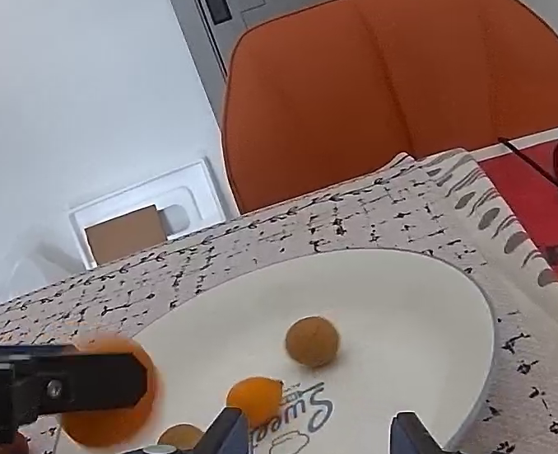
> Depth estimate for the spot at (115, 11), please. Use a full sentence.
Relative to the camera, the spot at (115, 11) sits at a depth of 164.9 centimeters.
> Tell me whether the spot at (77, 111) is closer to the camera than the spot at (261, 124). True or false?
false
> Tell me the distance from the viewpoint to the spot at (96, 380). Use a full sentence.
The z-distance from the camera to the spot at (96, 380) is 17.4 centimeters.
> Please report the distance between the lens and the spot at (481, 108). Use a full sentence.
From the lens, the spot at (481, 108) is about 78.5 centimeters away.
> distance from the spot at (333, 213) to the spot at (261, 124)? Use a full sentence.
The actual distance between the spot at (333, 213) and the spot at (261, 124) is close to 30.0 centimeters.
